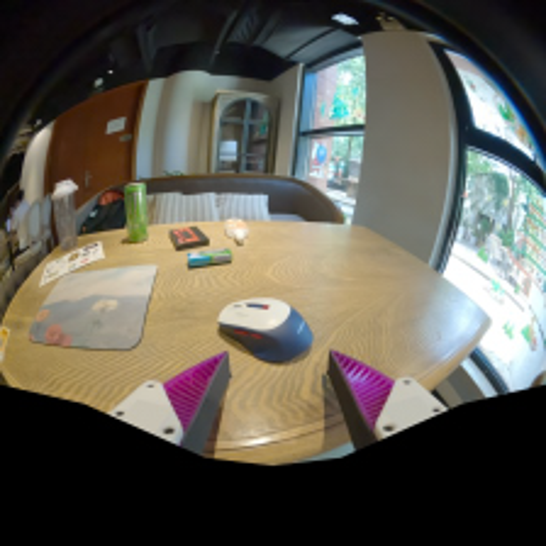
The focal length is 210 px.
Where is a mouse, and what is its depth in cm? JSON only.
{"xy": [269, 327], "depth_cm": 20.6}
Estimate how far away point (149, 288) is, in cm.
29.8
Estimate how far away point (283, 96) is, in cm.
205.4
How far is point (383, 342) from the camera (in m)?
0.241
